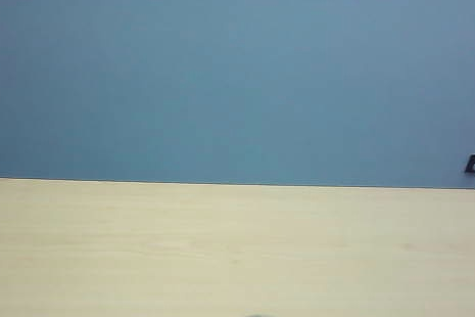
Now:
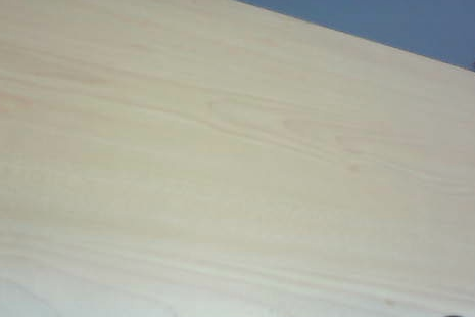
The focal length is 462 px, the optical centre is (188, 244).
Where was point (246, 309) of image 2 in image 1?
out of view
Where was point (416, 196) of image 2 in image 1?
[279, 270]
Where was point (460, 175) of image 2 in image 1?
[320, 254]
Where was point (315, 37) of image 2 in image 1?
[225, 192]
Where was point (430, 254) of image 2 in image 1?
[281, 300]
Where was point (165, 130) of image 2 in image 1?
[112, 260]
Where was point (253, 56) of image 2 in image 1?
[177, 212]
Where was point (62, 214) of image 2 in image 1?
[47, 307]
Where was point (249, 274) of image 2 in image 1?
out of view
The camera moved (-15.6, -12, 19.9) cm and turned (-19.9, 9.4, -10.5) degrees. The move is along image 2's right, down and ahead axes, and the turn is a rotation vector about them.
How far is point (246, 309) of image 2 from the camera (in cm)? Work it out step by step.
In image 1: out of view, so can't triangulate
Depth ~ 26.1 cm
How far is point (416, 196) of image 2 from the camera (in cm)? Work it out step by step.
In image 1: (279, 270)
Lens distortion: small
With the camera's turn undone = (279, 270) rotated by (19.9, -9.4, 10.5) degrees = (212, 117)
Shift in x = 212 - 416 = -204 px
Pixels from centre = 212 - 188 = 24 px
Depth = (focal length * move right - pixels from centre * move ahead) / shift = (462 * (-15.6) - 24 * 19.9) / (-204) = (-7207.2 - 477.6) / (-204) = -7684.8 / (-204) = 37.7 cm
